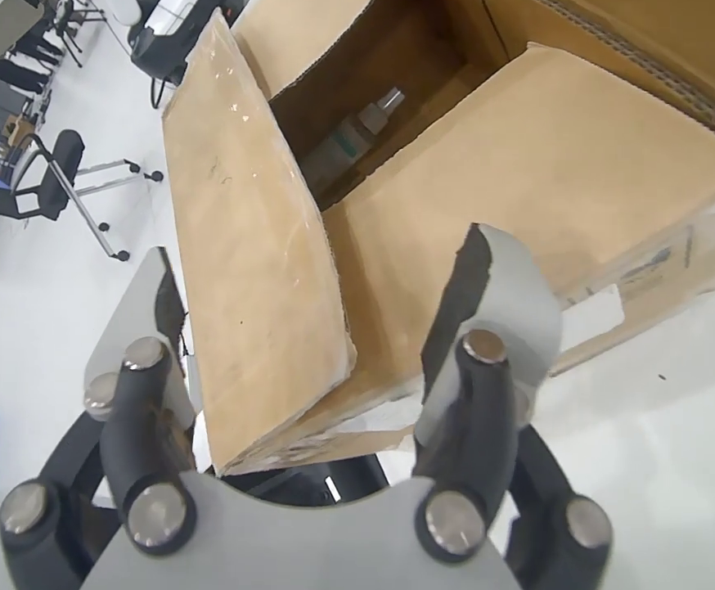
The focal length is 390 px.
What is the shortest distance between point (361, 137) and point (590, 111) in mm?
241

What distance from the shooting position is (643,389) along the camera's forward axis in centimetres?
23.3

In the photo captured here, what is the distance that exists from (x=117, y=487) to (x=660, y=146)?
150 mm

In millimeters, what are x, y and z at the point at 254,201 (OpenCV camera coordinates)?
(-57, -50, 202)

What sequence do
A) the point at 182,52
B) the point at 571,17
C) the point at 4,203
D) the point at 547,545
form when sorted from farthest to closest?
the point at 182,52
the point at 4,203
the point at 571,17
the point at 547,545

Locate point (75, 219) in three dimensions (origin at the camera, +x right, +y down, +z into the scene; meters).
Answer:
(-2.016, -0.521, 2.521)

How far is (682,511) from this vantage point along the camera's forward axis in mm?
215

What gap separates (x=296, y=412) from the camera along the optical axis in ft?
0.51

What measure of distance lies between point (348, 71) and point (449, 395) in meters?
0.32

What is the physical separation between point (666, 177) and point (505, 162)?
0.175 ft

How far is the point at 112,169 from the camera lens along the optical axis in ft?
7.50

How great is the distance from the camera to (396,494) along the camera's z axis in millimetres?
66

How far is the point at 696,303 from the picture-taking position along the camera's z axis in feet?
0.73

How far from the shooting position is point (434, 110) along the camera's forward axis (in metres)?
0.34

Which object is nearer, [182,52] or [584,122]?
[584,122]

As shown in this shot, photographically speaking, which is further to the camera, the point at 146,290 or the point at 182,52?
the point at 182,52

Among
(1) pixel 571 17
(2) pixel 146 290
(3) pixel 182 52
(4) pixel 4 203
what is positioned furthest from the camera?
(3) pixel 182 52

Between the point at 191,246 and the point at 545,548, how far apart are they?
233 mm

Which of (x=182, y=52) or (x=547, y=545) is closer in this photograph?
(x=547, y=545)

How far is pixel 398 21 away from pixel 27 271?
3713 mm

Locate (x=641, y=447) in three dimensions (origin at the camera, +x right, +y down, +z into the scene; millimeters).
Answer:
(154, 83, 230)

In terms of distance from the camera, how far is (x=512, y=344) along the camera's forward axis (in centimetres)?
8.8

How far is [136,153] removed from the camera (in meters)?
2.19
